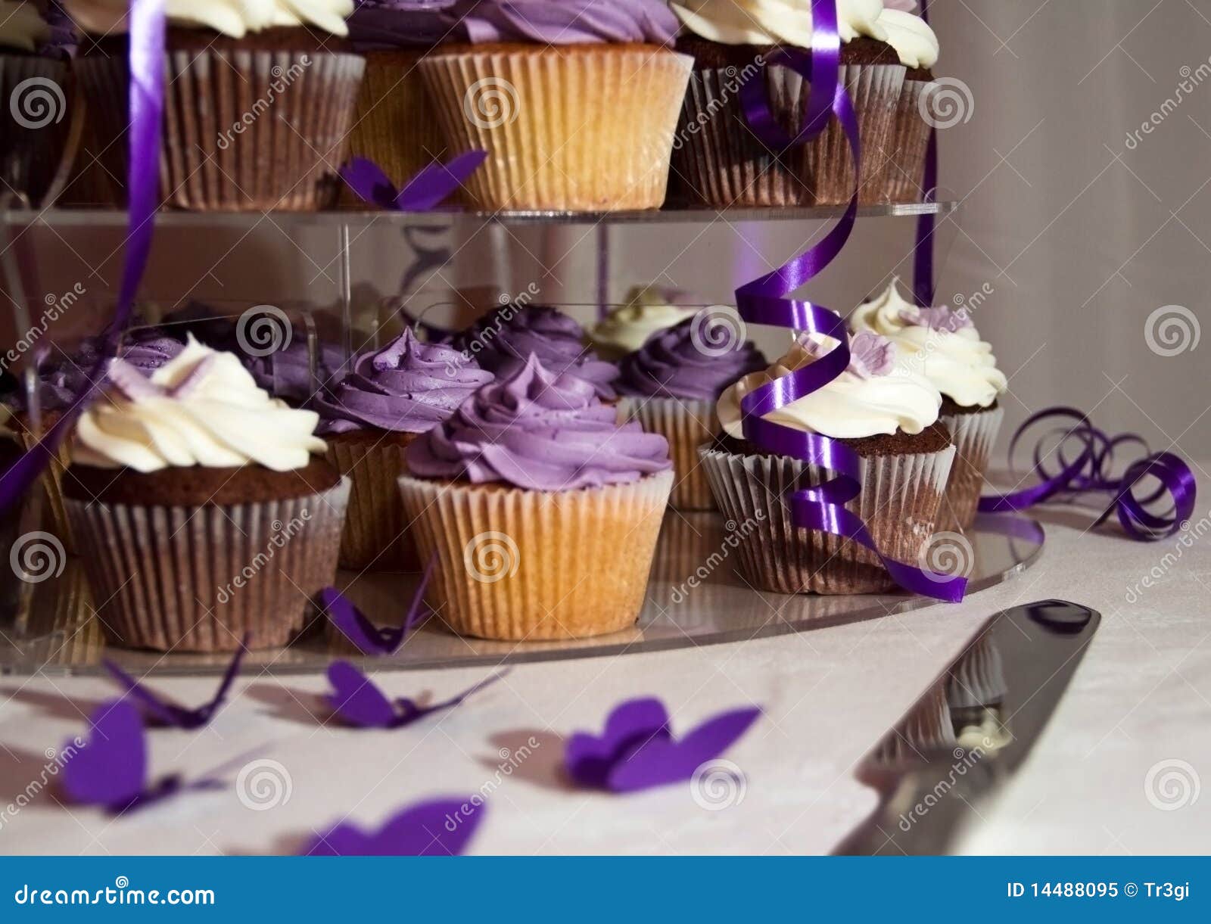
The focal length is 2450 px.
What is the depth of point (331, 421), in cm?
69.2
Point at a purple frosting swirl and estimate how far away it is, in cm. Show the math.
Location: (538, 436)
Edges: (412, 443), (666, 441)
Span in pixels = √((666 − 412)² + (443 − 441)²) = 254 px
Actual span ≈ 6.5 cm
Distance from the camera = focal length × actual span / span in pixels = 2450 × 6.5 / 254 = 62.7 cm
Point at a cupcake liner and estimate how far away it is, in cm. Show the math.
Location: (210, 568)
Edges: (88, 580), (336, 558)
Span in pixels = √((336 − 88)² + (580 − 558)²) = 249 px
Actual span ≈ 6.2 cm
Distance from the camera = focal length × actual span / span in pixels = 2450 × 6.2 / 249 = 61.0 cm
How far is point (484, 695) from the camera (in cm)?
58.6
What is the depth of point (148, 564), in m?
0.607
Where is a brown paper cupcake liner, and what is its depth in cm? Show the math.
Location: (236, 126)
Edges: (91, 116), (345, 131)
Span in pixels = √((345 − 91)² + (131 − 116)²) = 254 px
Actual span ≈ 6.4 cm
Distance from the camera = focal length × actual span / span in pixels = 2450 × 6.4 / 254 = 61.7 cm
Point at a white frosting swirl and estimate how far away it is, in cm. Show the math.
Location: (197, 421)
Edges: (76, 424), (319, 417)
Span in pixels = √((319 − 76)² + (424 − 417)²) = 243 px
Actual span ≈ 5.9 cm
Distance from the camera = focal length × actual span / span in pixels = 2450 × 5.9 / 243 = 59.5 cm
